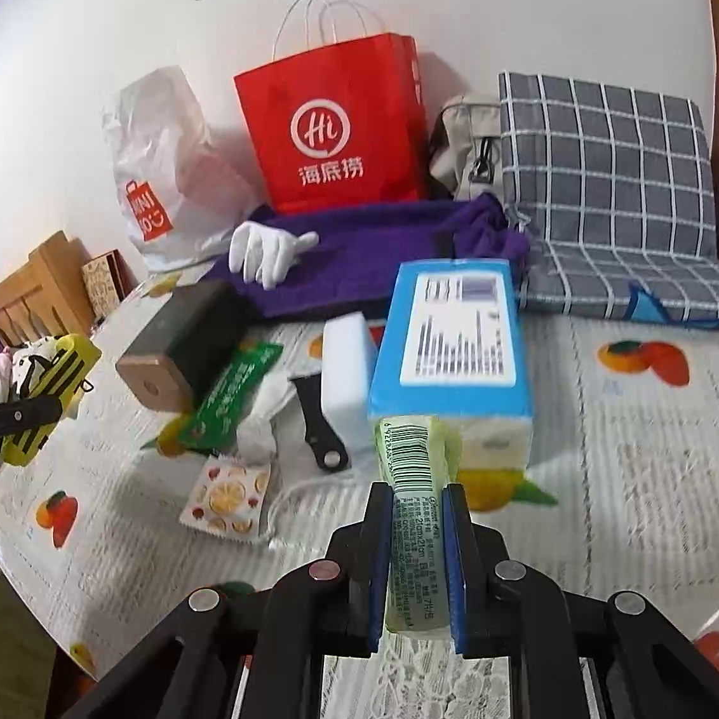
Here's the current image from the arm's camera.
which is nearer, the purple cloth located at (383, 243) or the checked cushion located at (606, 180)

checked cushion

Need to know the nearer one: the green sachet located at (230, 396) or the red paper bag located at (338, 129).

green sachet

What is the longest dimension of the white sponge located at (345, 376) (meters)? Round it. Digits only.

0.09

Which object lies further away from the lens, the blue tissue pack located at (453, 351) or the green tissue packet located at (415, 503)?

blue tissue pack

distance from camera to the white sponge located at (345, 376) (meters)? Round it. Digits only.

0.23

